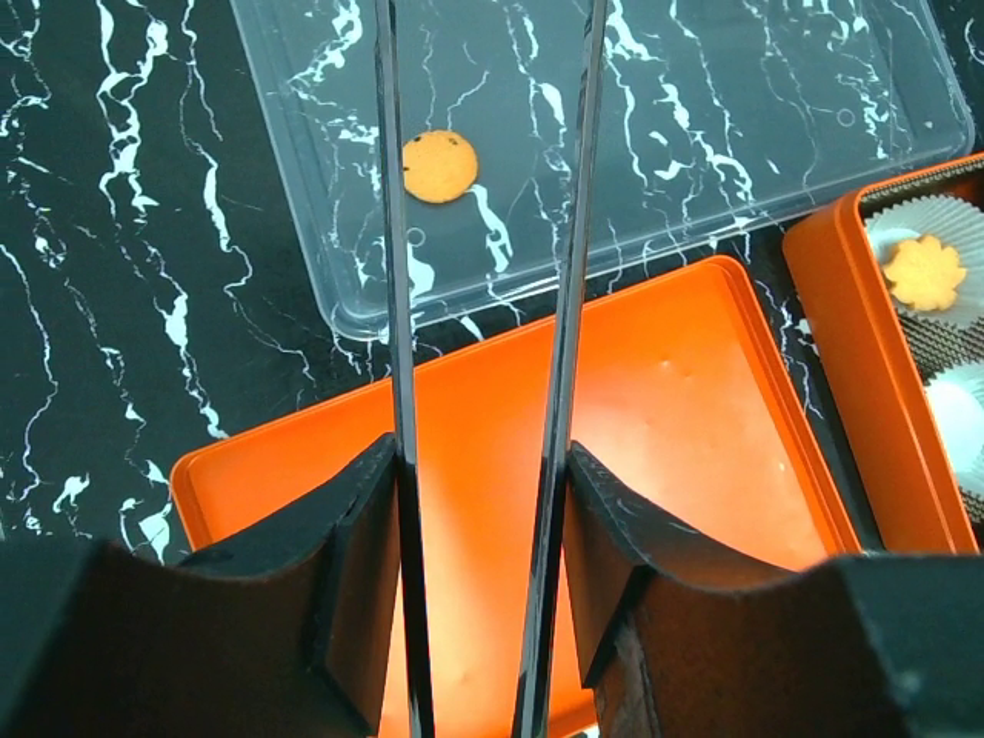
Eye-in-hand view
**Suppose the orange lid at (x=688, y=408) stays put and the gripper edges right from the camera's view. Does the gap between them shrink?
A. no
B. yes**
B

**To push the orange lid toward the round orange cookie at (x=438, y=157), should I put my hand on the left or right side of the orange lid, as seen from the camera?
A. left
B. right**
B

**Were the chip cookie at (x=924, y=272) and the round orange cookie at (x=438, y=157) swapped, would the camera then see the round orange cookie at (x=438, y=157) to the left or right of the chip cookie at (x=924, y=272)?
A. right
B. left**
A

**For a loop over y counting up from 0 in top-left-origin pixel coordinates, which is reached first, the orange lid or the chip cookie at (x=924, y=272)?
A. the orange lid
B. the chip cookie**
B

